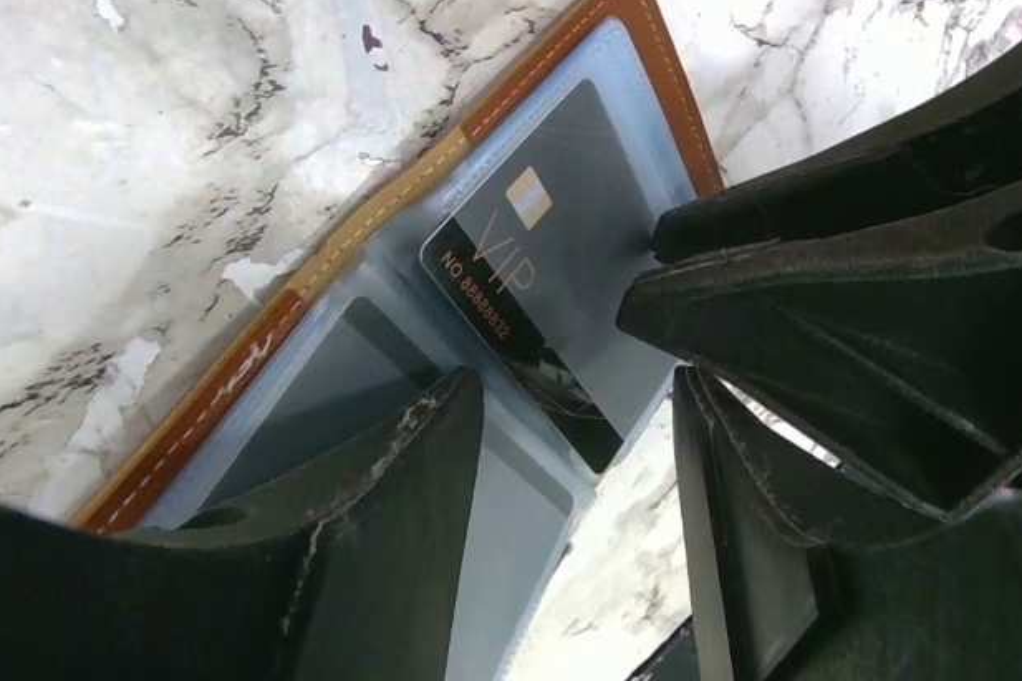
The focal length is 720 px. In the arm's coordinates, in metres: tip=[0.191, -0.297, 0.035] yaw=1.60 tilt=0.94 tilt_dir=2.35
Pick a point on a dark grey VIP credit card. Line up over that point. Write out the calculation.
Dark grey VIP credit card: at (537, 251)
Going straight down, the gripper lands at: (531, 362)
Error right in the picture ≈ 0.002 m
Error up in the picture ≈ 0.025 m
Picture right, in the arm's axes = (cos(yaw), sin(yaw)) = (cos(1.60), sin(1.60)) = (-0.029, 1.000)
Picture up, in the arm's axes = (-sin(yaw), cos(yaw)) = (-1.000, -0.029)
Move = error right × picture right + error up × picture up = 0.002 × (-0.029, 1.000) + 0.025 × (-1.000, -0.029) = (-0.025, 0.001) m
Goal = tip + move = (0.191, -0.297) + (-0.025, 0.001) = (0.166, -0.296) m
Length of the move = √((-0.025)² + 0.001²) = 0.025 m
Lined up before moving (within 0.02 m)? 0.025 ≥ 0.02, so no
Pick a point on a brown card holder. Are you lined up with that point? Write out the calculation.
Brown card holder: at (620, 0)
Going straight down, the gripper lands at: (531, 362)
Error right in the picture ≈ 0.031 m
Error up in the picture ≈ 0.078 m
Picture right, in the arm's axes = (cos(yaw), sin(yaw)) = (cos(1.60), sin(1.60)) = (-0.029, 1.000)
Picture up, in the arm's axes = (-sin(yaw), cos(yaw)) = (-1.000, -0.029)
Move = error right × picture right + error up × picture up = 0.031 × (-0.029, 1.000) + 0.078 × (-1.000, -0.029) = (-0.079, 0.029) m
Goal = tip + move = (0.191, -0.297) + (-0.079, 0.029) = (0.112, -0.268) m
Length of the move = √((-0.079)² + 0.029²) = 0.084 m
Lined up (within 0.02 m)? 0.084 ≥ 0.02, so no
